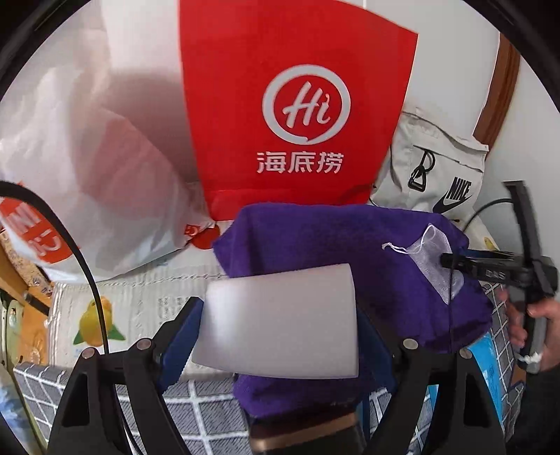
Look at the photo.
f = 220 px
The surface at (202, 203) lies at roughly 0.286 metres from the camera.
Along the camera's viewing axis, the surface at (235, 343) is 0.094 metres out.
Measured point to point, the surface at (118, 165) and the surface at (235, 343) are 0.161 metres apart.
The surface at (118, 165) appears at a camera distance of 0.132 metres.
